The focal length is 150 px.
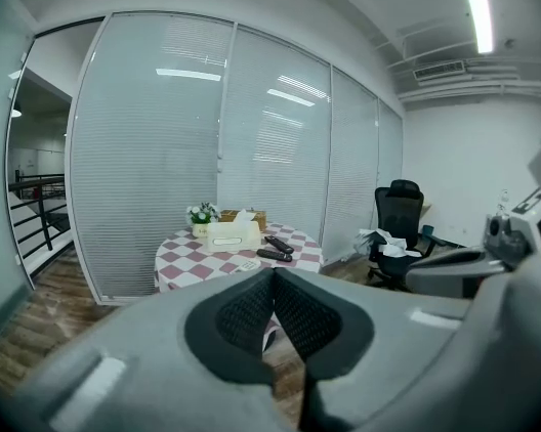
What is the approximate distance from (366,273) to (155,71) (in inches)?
107.99

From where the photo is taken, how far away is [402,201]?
1.24 metres

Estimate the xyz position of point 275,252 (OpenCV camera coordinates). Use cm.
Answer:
(2.0, 16.3, 68.7)

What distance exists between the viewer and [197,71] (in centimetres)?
74.5

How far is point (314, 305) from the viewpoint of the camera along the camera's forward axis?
0.07 meters

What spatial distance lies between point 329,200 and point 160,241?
5.234 feet

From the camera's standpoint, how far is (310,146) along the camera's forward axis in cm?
133.2

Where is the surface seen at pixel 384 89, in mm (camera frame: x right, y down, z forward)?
(1948, -2080, 1713)

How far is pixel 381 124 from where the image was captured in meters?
1.84

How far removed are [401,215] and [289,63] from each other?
1809 millimetres

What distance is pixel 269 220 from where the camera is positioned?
133.7 centimetres

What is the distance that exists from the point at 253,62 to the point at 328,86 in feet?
2.82

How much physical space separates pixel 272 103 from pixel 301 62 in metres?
0.62

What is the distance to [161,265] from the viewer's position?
0.53 meters

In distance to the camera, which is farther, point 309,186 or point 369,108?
point 369,108

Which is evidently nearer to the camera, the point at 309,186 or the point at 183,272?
the point at 183,272

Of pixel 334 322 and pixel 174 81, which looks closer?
pixel 334 322

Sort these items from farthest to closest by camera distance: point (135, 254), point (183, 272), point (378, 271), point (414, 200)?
point (378, 271) > point (414, 200) > point (135, 254) > point (183, 272)

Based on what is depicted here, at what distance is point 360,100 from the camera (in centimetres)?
150.8

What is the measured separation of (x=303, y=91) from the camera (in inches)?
44.97

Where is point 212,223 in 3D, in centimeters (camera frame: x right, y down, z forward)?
(-28.7, 4.2, 74.9)

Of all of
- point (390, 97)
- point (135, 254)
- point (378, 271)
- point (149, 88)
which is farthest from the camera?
point (390, 97)

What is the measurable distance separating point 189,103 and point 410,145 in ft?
12.41
